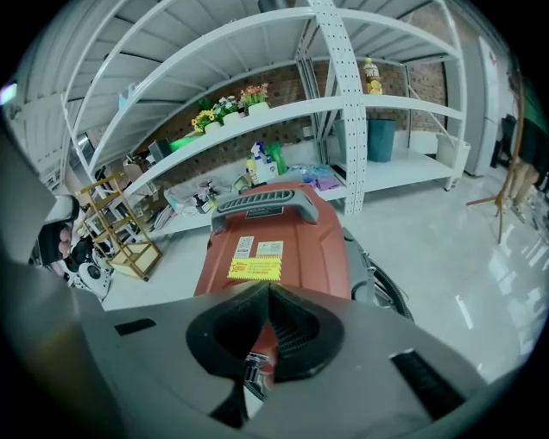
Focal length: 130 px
Input: In terms of distance to the camera, which is greater: the yellow label at 255,269 or the surface at 358,147?
Output: the surface at 358,147
Input: Farther one, the surface at 205,112 or the grey handle at 265,204?
Output: the surface at 205,112
Input: camera to the surface at 242,272 distance pls
Output: 0.136 meters
Input: Estimate how far from the lens the surface at 200,159 is.
Output: 1.143 meters
